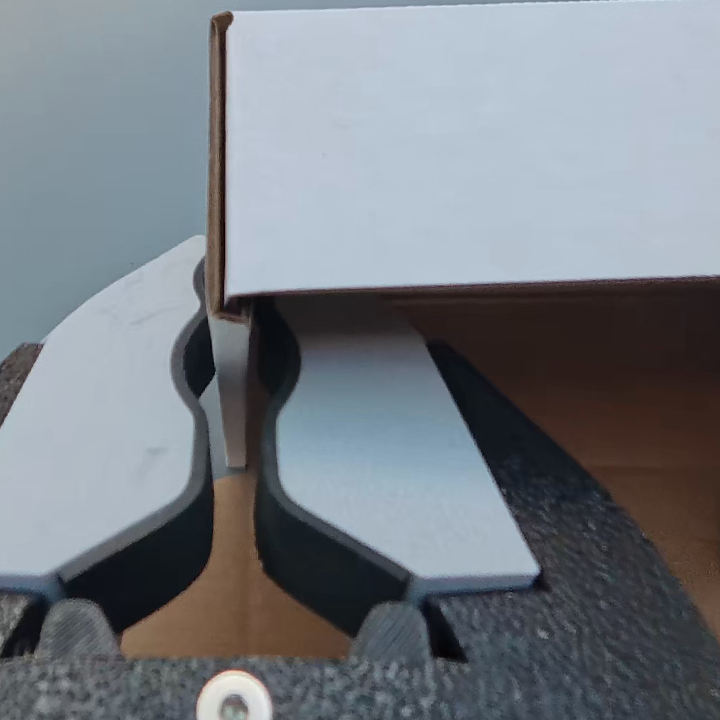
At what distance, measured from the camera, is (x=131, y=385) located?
82 millimetres

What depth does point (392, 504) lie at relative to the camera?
2.94 inches

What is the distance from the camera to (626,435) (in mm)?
187

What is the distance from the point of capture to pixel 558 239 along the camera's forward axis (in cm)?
7.9

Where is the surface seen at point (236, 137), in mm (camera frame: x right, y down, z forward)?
(-18, -31, 80)

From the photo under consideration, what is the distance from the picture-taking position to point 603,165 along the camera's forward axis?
0.084 metres

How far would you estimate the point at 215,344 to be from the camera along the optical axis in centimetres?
9.4

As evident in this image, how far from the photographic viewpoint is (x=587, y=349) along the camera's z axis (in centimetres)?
19.4

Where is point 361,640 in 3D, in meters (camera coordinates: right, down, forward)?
(-0.001, 0.026, 0.061)

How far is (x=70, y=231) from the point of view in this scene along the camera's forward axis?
0.182m

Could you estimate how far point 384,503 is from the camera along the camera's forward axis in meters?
0.074

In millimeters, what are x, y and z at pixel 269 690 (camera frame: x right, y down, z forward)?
(-8, 27, 53)
